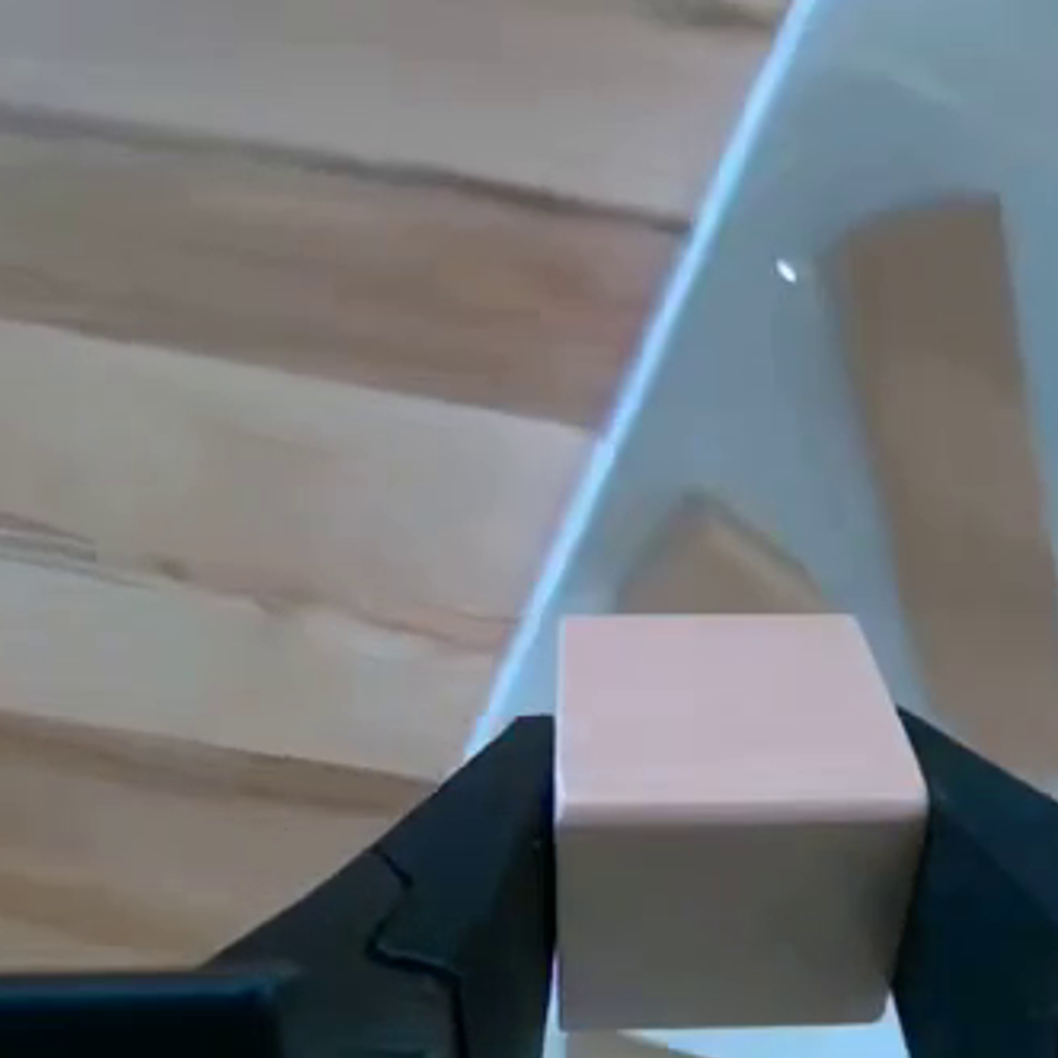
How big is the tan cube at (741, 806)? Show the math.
True span ≈ 3.7 cm
Opposite edges: (741, 618), (741, 1024)
Span in pixels = 1024 - 618 = 406 px
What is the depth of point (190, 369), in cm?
20.7
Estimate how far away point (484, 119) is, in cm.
19.2
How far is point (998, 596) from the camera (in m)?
0.224
